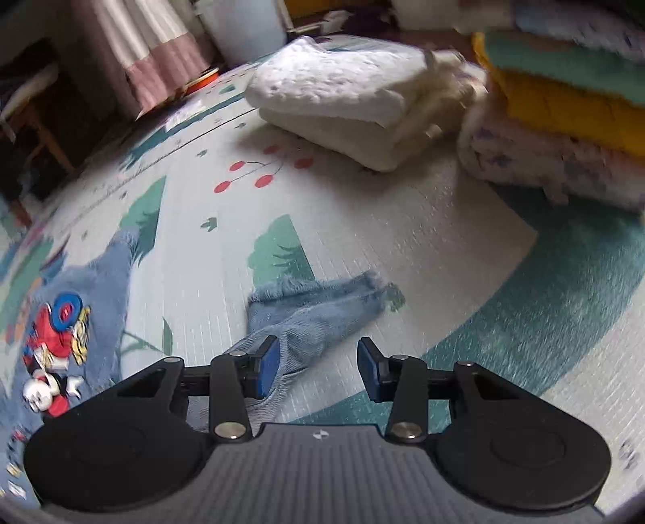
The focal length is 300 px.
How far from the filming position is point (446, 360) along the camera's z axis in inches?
5.92

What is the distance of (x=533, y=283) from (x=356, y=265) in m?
0.125

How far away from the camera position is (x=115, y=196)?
489mm

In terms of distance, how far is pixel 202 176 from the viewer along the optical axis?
0.380m

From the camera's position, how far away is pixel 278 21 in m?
0.873

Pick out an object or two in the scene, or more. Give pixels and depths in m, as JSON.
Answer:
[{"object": "folded white blanket", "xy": [351, 101], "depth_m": 0.228}]

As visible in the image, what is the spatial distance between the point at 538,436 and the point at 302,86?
34.0 centimetres

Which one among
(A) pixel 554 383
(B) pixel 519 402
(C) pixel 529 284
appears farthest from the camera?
(C) pixel 529 284

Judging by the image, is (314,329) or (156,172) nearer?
(314,329)

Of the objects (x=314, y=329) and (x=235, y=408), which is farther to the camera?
(x=314, y=329)

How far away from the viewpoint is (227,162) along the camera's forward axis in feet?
1.248

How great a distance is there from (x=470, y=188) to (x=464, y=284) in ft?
0.318

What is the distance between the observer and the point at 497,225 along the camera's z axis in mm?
191

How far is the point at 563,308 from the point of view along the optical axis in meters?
0.135

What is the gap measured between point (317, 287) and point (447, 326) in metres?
0.090

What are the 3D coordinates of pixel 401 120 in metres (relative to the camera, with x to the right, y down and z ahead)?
(0.073, -0.126, 0.221)

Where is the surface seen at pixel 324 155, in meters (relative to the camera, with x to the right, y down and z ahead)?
(0.012, -0.128, 0.312)

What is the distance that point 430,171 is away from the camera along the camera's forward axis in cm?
24.6
